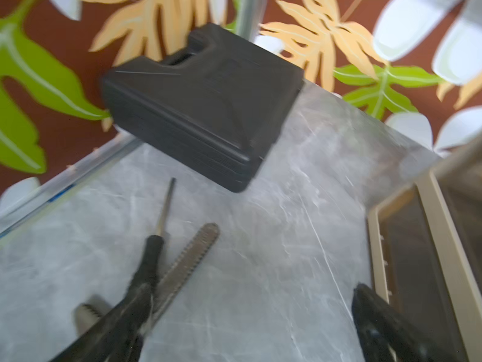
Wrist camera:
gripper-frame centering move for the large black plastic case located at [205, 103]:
4.8 centimetres to the left / 5.8 centimetres up
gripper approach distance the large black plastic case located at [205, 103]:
17.4 centimetres
